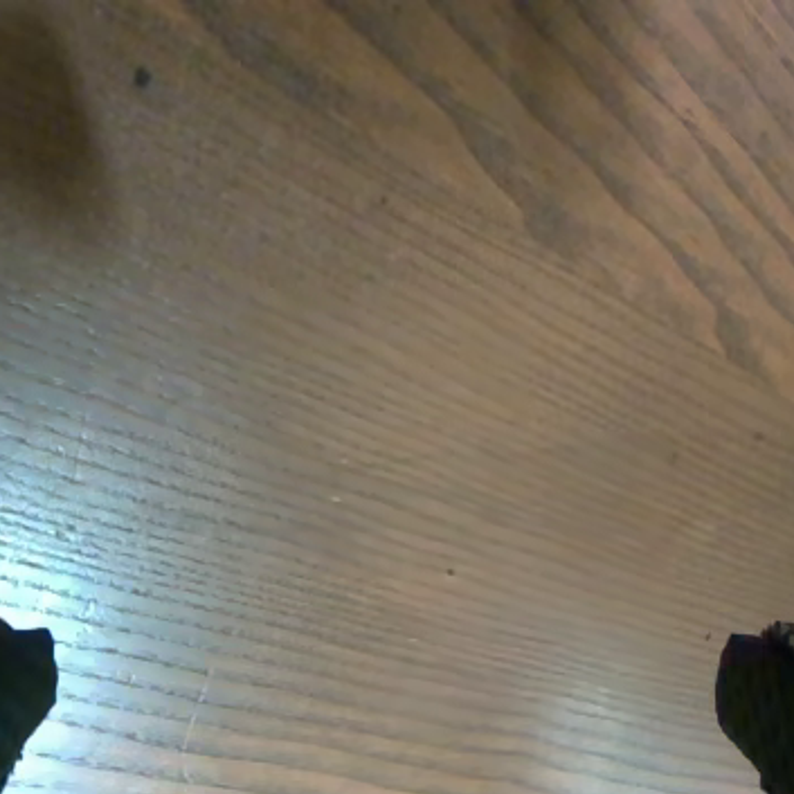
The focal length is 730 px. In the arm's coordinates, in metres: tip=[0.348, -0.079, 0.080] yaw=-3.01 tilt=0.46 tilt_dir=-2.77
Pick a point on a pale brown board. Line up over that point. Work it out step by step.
Pale brown board: pixel (343, 349)
Where the gripper would land: (220, 428)
Offset right in the image ≈ 0.031 m
Offset up in the image ≈ 0.016 m
Image right, in the arm's axes = (cos(yaw), sin(yaw)) = (cos(-3.01), sin(-3.01)) = (-0.991, -0.131)
Image up, in the arm's axes = (-sin(yaw), cos(yaw)) = (0.131, -0.991)
Move = offset right * image right + offset up * image up = 0.031 * (-0.991, -0.131) + 0.016 * (0.131, -0.991) = (-0.029, -0.020) m
New position = tip + move = (0.348, -0.079) + (-0.029, -0.020) = (0.319, -0.099) m
Distance to move = sqrt((-0.029)^2 + (-0.020)^2) = 0.035 m
Already lined up (within 0.02 m)? 0.035 >= 0.02, so no
